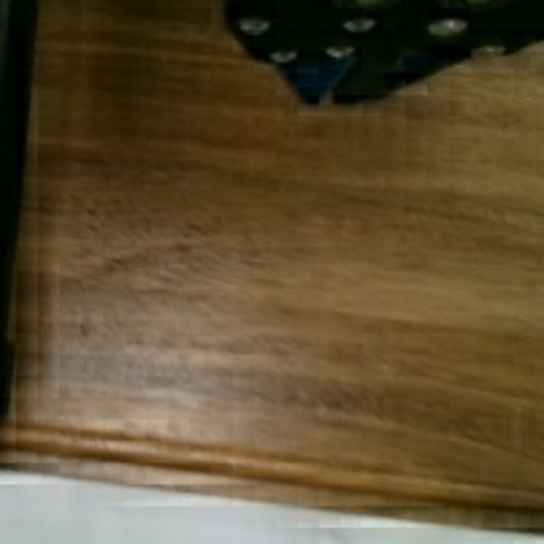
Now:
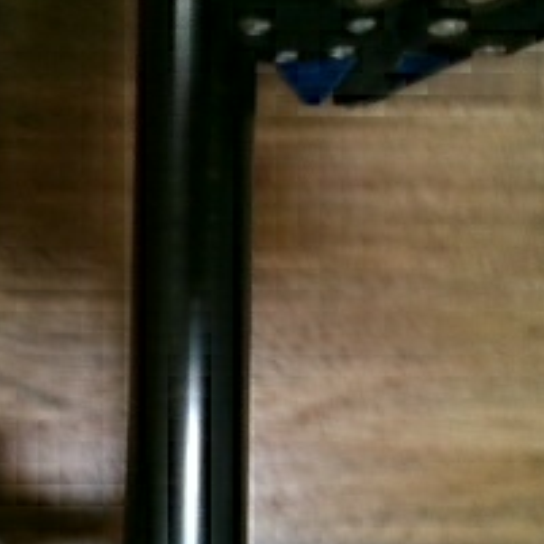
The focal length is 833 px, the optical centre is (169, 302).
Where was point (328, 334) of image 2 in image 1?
[134, 205]
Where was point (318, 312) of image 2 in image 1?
[127, 188]
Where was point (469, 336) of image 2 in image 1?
[241, 214]
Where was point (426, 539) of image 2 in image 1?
[193, 363]
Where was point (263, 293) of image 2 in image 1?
[86, 171]
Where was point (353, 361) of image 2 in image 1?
[150, 227]
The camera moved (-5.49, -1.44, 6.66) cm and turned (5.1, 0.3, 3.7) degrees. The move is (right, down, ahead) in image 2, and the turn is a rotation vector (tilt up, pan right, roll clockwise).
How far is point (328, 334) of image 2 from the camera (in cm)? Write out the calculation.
Same point in image 1: (134, 205)
Lens distortion: small
Without the rotation = (134, 205) rotated by (-5.1, -0.3, -3.7) degrees = (126, 282)
Disparity in x = 126 - 328 = -202 px
Pixels from centre = 126 - 169 = -43 px
Depth = (focal length * move right - pixels from centre * move ahead) / disparity = (833 * (-5.49) - (-43) * 6.66) / (-202) = (-4573.17 - (-286.38)) / (-202) = -4286.79 / (-202) = 21.2 cm
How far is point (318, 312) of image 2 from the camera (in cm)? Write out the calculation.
Same point in image 1: (127, 188)
Lens distortion: small
Without the rotation = (127, 188) rotated by (-5.1, -0.3, -3.7) degrees = (118, 266)
Disparity in x = 118 - 318 = -200 px
Pixels from centre = 118 - 169 = -51 px
Depth = (focal length * move right - pixels from centre * move ahead) / disparity = (833 * (-5.49) - (-51) * 6.66) / (-200) = (-4573.17 - (-339.66)) / (-200) = -4233.51 / (-200) = 21.2 cm
